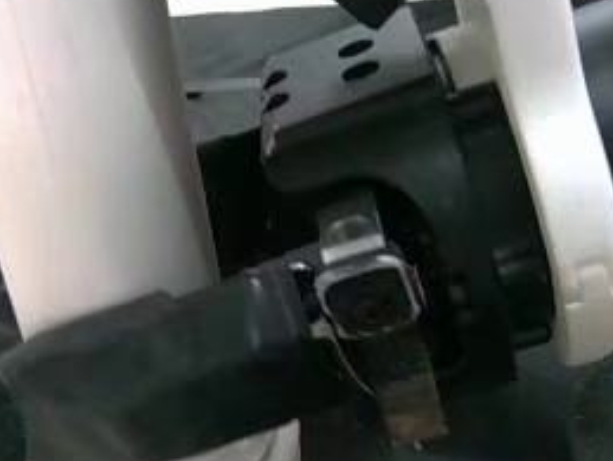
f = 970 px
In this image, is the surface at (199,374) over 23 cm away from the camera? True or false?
False.
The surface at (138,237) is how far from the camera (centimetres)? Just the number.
15.7
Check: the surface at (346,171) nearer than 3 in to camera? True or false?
False.
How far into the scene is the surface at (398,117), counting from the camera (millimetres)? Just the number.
140
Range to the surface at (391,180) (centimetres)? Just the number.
14.0
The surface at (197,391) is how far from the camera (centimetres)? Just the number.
13.4
